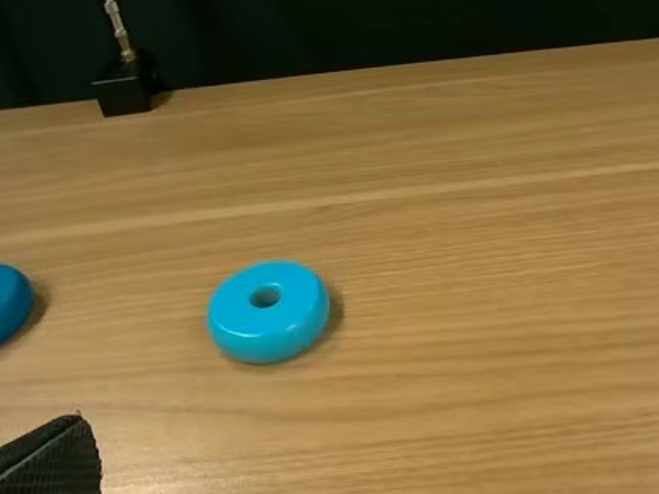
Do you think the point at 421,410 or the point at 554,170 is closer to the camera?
point at 421,410
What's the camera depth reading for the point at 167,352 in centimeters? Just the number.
32.9
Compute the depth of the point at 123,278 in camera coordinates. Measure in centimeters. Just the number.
38.6
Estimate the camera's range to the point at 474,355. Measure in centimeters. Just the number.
29.1
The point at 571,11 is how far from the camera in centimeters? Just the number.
64.0
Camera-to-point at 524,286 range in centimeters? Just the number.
32.3
